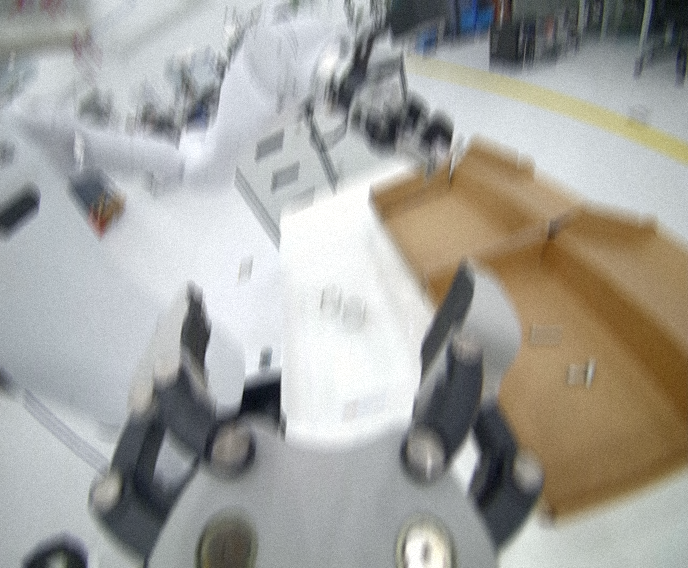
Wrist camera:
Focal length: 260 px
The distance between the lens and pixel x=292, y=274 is 26 inches.
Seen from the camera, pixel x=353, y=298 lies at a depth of 21 inches.
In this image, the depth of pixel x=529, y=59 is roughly 106 inches.
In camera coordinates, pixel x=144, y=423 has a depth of 3 inches.
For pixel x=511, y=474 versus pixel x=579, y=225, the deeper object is pixel x=579, y=225.
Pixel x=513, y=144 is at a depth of 74 inches.
